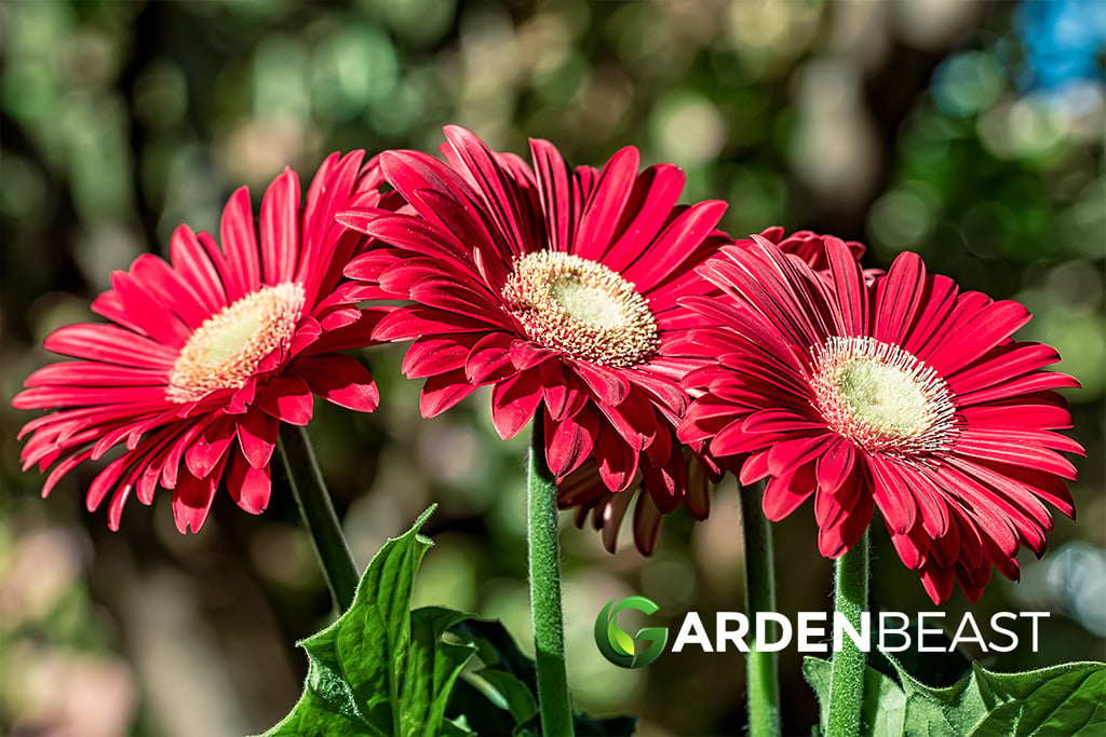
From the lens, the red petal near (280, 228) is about 40 cm away.
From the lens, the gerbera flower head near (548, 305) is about 37 cm away.
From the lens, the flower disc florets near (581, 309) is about 37 cm away.
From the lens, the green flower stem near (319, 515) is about 36 cm away.
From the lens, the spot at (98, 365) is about 40 cm away.
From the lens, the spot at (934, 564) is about 34 cm away.
